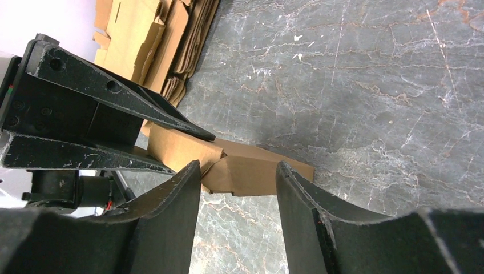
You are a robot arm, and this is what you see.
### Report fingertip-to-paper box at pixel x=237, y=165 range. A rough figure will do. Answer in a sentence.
From the end effector fingertips to the paper box at pixel x=237, y=165 it is 4 millimeters.

